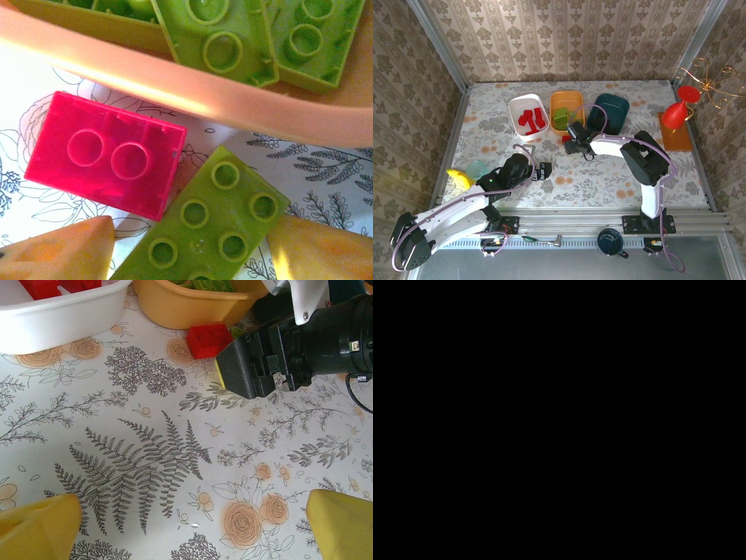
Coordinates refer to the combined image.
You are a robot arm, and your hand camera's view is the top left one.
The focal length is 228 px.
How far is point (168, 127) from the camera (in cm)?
7.6
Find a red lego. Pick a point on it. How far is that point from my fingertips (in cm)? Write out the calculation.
Where the fingertips would meet: pixel (191, 226), depth ~ 9.3 cm
Red lego: pixel (105, 154), depth ~ 7.8 cm
Ahead = object depth - fingertip depth = 7.8 - 9.3 = -1.5 cm
Right of the fingertips ~ -3.0 cm
Down from the fingertips ~ -3.1 cm
Straight-line distance = sqrt(ahead**2 + right**2 + down**2) = sqrt((-1.5)**2 + (-3.0)**2 + (-3.1)**2) = 4.6 cm
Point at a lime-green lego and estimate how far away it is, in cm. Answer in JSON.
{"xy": [210, 227], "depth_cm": 7.8}
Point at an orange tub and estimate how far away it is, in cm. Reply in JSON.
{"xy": [175, 87], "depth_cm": 3.4}
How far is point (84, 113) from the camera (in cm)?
8.2
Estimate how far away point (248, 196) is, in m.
0.080
